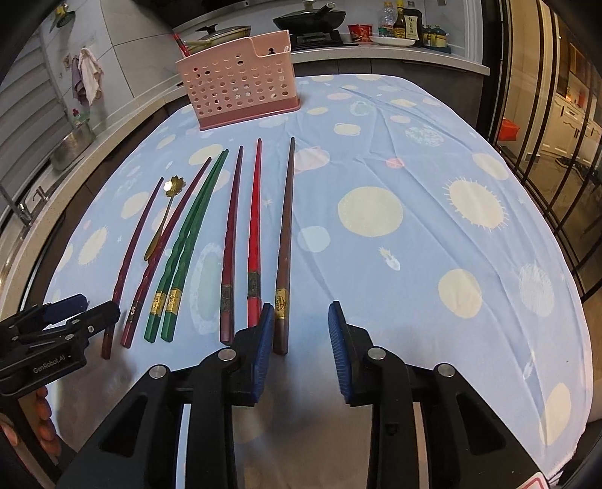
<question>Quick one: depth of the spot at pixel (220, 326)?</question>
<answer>13 cm</answer>
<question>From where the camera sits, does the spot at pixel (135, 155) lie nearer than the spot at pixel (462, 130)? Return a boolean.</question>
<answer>false</answer>
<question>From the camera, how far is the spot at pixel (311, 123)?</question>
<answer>28 cm</answer>
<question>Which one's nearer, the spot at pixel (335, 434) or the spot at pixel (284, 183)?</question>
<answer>the spot at pixel (335, 434)</answer>
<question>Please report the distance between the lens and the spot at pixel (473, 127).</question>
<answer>73 cm</answer>
